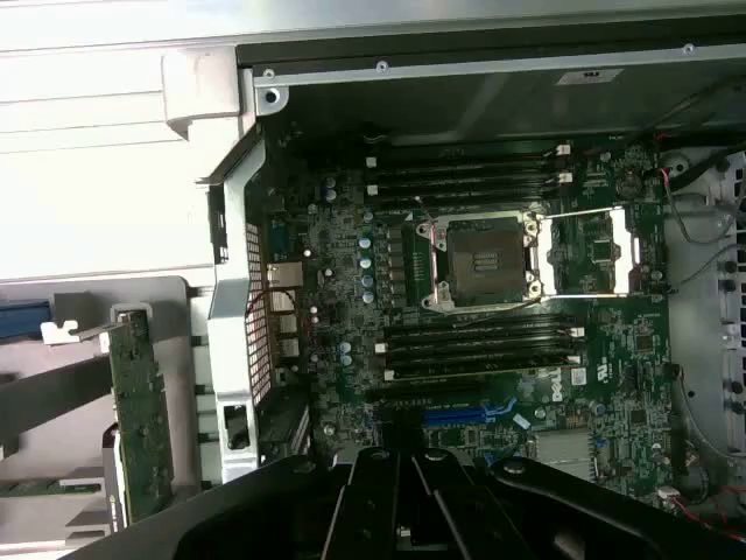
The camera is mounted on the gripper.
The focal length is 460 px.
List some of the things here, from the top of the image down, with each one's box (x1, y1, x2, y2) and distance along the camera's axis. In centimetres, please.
- green circuit board: [265, 146, 673, 505], 35.8 cm
- green circuit board: [108, 310, 173, 523], 31.1 cm
- green circuit board: [0, 478, 101, 498], 34.8 cm

